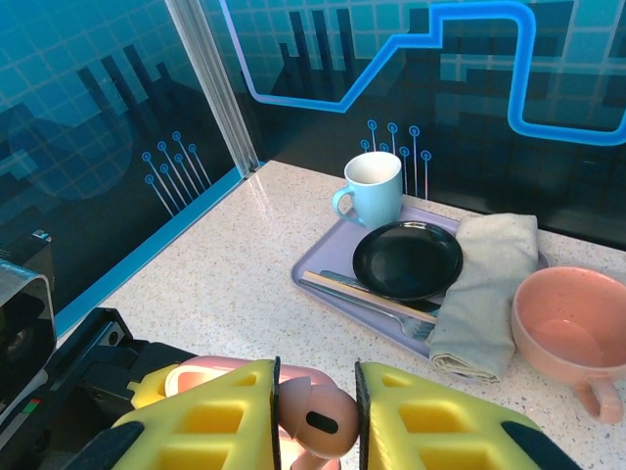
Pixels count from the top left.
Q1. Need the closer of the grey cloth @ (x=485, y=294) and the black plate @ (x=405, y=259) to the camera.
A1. grey cloth

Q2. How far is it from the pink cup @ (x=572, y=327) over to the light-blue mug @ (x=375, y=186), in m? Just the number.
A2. 0.29

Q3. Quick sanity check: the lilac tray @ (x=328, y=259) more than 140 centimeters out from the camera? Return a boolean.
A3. false

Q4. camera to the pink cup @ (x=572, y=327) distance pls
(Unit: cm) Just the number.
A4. 42

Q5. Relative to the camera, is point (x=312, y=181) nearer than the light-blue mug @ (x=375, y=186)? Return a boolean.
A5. false

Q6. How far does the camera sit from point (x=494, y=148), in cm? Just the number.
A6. 52

